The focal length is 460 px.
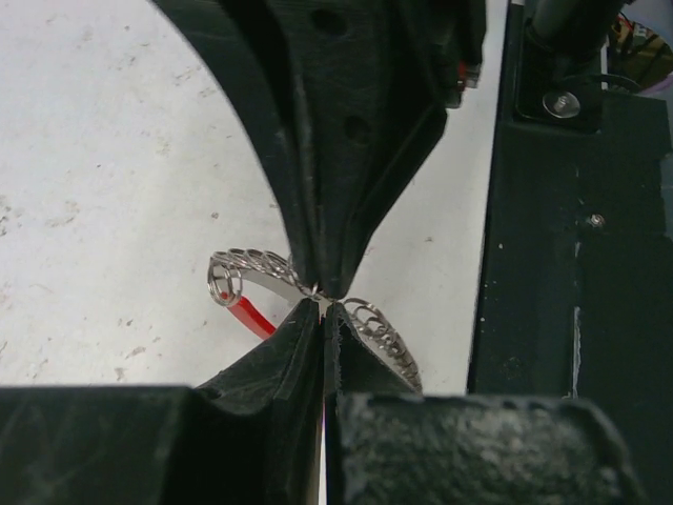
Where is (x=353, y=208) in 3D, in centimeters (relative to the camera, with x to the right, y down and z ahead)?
(0.5, -1.3, 13.8)

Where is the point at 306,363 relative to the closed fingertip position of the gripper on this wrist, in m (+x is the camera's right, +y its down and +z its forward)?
(-0.002, 0.005, -0.052)

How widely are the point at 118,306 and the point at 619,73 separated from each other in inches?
17.77

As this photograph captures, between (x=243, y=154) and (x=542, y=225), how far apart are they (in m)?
0.232

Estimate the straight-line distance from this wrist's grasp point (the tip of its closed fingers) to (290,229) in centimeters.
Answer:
2.9

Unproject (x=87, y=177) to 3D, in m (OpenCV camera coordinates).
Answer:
(-0.190, -0.058, 0.348)

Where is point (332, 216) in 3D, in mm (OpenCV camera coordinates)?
(-1, -11, 141)

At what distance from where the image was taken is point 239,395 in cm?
7.3

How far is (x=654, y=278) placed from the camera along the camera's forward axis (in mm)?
314

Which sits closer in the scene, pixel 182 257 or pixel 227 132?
pixel 182 257

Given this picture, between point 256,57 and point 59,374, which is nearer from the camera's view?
point 256,57

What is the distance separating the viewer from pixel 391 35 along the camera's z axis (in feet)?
0.296

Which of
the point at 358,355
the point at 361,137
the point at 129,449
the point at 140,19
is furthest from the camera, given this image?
the point at 140,19

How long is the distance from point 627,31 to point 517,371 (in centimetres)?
34.7

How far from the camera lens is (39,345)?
0.294 m

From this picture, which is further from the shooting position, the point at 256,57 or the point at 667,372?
the point at 667,372

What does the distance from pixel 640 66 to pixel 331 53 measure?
0.428 metres

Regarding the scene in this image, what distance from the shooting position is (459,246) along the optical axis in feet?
1.068

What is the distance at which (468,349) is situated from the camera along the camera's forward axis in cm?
29.4

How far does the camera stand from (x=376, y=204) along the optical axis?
0.160 metres

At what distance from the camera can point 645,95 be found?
384mm

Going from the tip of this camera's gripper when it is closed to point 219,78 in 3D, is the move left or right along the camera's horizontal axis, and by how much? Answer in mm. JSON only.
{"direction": "left", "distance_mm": 26}

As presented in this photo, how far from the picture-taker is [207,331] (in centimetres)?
29.8

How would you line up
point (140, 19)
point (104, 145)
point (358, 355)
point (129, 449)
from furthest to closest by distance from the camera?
1. point (140, 19)
2. point (104, 145)
3. point (358, 355)
4. point (129, 449)

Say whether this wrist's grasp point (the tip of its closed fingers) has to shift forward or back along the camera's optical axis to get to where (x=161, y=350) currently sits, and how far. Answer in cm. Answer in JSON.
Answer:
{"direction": "forward", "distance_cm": 14.4}

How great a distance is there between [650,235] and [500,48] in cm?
20.5

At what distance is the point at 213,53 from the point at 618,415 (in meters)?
0.302
